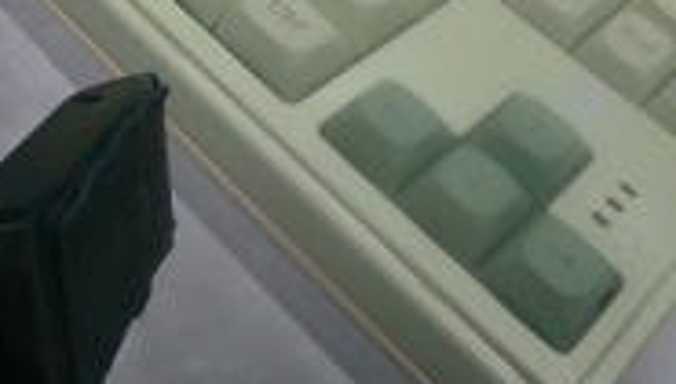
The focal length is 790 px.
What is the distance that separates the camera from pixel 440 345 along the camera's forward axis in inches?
5.27

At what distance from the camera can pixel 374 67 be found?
0.15 metres

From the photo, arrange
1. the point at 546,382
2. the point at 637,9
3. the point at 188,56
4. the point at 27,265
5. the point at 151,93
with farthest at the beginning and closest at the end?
the point at 637,9
the point at 188,56
the point at 546,382
the point at 151,93
the point at 27,265

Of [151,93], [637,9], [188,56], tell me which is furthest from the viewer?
[637,9]

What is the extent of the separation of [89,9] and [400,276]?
0.08 m

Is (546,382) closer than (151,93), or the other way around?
(151,93)

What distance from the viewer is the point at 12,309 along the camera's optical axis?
6.7cm

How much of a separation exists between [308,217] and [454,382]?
0.04 meters

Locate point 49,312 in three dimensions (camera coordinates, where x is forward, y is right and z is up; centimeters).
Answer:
(6.8, -2.4, -1.0)

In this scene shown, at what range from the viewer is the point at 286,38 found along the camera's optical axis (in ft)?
0.48

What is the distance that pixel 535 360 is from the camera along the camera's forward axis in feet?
0.42

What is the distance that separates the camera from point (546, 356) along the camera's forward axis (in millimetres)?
130

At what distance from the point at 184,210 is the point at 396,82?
0.05 meters

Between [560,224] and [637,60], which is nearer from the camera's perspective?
[560,224]

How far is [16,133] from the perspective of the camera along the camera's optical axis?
156mm

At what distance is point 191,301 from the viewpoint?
14.5cm

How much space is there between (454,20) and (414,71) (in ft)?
0.06

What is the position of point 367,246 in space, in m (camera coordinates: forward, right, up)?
(0.136, 0.005, -0.009)

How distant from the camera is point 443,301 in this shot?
0.13 metres

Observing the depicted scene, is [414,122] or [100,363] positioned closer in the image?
[100,363]

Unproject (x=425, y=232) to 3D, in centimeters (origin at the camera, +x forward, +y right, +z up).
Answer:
(13.7, 1.5, -0.7)

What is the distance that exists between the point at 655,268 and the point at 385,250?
49 millimetres

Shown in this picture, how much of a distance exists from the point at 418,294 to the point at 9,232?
0.264 ft
